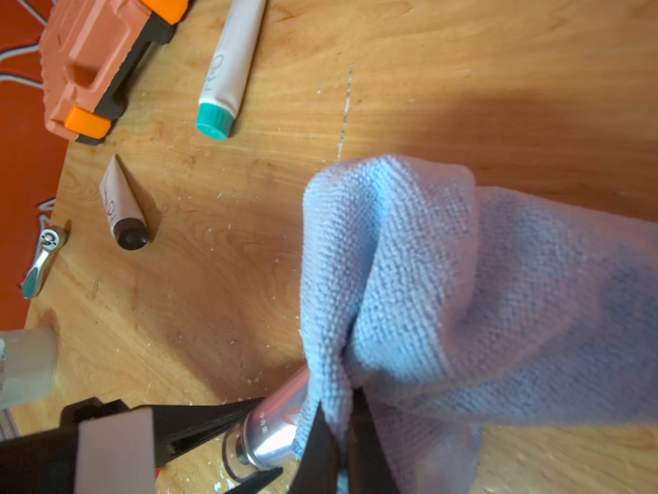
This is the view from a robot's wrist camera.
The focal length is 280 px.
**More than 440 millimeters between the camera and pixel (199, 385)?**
no

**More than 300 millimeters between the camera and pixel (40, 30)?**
yes

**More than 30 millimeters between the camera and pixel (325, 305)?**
yes

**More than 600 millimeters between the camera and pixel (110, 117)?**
no

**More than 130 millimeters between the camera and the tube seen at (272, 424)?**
yes

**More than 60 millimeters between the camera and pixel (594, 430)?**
yes

